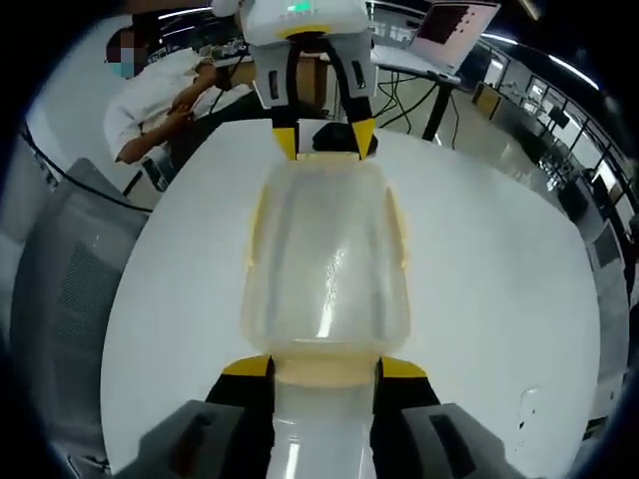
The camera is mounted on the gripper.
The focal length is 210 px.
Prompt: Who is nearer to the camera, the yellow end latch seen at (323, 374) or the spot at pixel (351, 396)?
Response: Of the yellow end latch seen at (323, 374) and the spot at pixel (351, 396), the camera is closer to the yellow end latch seen at (323, 374).

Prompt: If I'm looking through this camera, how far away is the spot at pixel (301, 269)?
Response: Relative to the camera, the spot at pixel (301, 269) sits at a depth of 0.187 m.

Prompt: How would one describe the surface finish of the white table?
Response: The tabletop has a smooth, plain white surface.

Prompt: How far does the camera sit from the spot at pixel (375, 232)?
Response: Relative to the camera, the spot at pixel (375, 232) sits at a depth of 0.202 m.

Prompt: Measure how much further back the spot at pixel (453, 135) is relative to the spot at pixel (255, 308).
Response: Compared with the spot at pixel (255, 308), the spot at pixel (453, 135) is farther from the lens by 1.614 m.

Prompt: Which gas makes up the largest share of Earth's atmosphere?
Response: Nitrogen.

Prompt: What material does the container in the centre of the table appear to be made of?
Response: The container appears to be made of translucent plastic.

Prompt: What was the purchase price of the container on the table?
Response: The photo cannot reveal its price.

